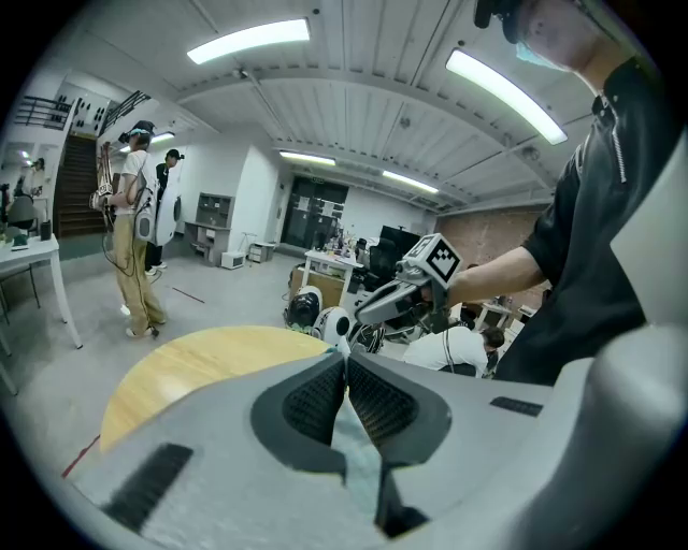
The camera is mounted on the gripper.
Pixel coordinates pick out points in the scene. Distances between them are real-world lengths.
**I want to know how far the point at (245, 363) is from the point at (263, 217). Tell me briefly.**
Straight line: 4.39 m.

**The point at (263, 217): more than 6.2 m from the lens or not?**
no

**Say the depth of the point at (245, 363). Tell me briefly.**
I'd say 0.33 m.

